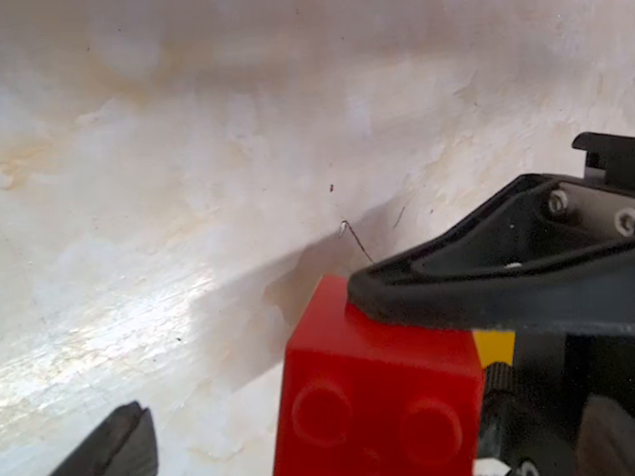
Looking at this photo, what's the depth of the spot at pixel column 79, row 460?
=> Somewhere near 8.9 centimetres.
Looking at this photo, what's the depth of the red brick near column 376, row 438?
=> Somewhere near 10.1 centimetres.
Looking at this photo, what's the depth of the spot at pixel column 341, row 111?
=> Somewhere near 24.8 centimetres.
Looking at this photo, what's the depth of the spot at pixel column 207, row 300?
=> Somewhere near 22.3 centimetres.
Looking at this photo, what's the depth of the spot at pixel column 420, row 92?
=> Somewhere near 28.5 centimetres.
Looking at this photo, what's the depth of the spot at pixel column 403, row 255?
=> Somewhere near 12.2 centimetres.
